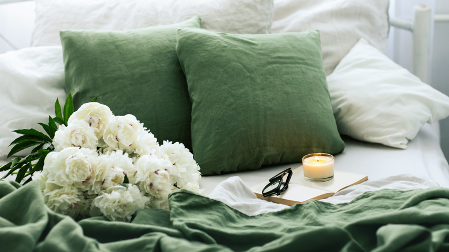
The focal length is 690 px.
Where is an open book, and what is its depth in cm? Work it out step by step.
Location: (311, 187)
Edge pixels: (257, 195), (367, 178)
Span in the image = sqrt((367 - 257)^2 + (195 - 178)^2) = 111 px
Physical span: about 27.4 cm
Depth = focal length * physical span / span in the image = 690 * 27.4 / 111 = 170.3 cm
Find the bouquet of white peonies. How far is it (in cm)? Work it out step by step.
Location: (112, 167)
Edge pixels: (31, 174), (198, 171)
Span in the image = sqrt((198 - 31)^2 + (174 - 171)^2) = 167 px
Physical span: about 36.2 cm
Depth = focal length * physical span / span in the image = 690 * 36.2 / 167 = 149.6 cm
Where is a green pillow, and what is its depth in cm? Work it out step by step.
Location: (255, 98)
Edge pixels: (176, 51), (343, 142)
Span in the image = sqrt((343 - 176)^2 + (142 - 51)^2) = 190 px
Physical span: about 52.3 cm
Depth = focal length * physical span / span in the image = 690 * 52.3 / 190 = 189.9 cm
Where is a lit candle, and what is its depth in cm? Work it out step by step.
Location: (318, 167)
Edge pixels: (302, 166), (333, 167)
Span in the image = sqrt((333 - 302)^2 + (167 - 166)^2) = 31 px
Physical span: about 7.8 cm
Depth = focal length * physical span / span in the image = 690 * 7.8 / 31 = 173.6 cm
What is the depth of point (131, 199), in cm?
144.6
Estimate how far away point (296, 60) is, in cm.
197.7
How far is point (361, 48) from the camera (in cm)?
231.1
